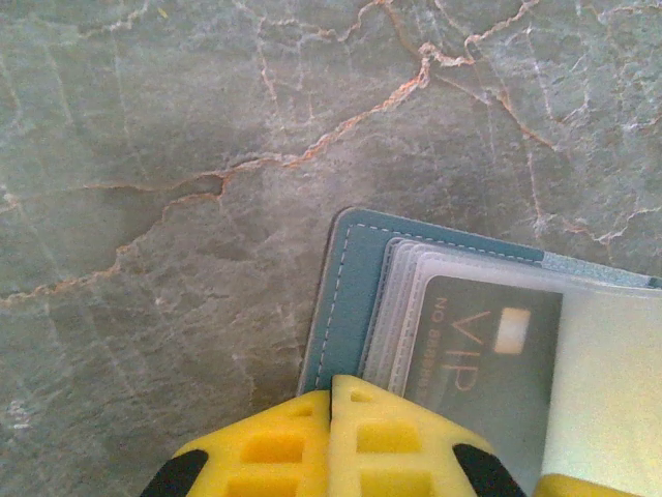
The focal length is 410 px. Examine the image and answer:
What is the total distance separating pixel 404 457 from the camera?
6.1 centimetres

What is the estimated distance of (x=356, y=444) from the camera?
0.219 ft

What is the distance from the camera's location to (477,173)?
10.1 centimetres

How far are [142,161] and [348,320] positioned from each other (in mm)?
55

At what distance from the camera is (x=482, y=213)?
4.09 inches

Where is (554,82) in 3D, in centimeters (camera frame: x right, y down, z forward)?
(5.9, -4.3, 10.4)

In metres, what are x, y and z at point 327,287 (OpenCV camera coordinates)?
(0.000, 0.009, 0.093)

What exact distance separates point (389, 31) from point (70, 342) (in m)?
0.092

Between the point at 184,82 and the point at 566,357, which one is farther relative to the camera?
the point at 566,357

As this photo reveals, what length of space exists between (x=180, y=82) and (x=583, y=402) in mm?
119

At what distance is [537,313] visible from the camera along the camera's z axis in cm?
10.4

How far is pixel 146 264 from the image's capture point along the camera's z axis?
0.081 meters

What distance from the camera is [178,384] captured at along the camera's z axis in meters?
0.087

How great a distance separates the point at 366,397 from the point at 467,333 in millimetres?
33

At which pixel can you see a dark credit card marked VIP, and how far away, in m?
[486,352], 0.101 m

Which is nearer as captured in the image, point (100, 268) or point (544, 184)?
point (100, 268)

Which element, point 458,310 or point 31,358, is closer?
point 31,358

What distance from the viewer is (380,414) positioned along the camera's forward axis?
74mm
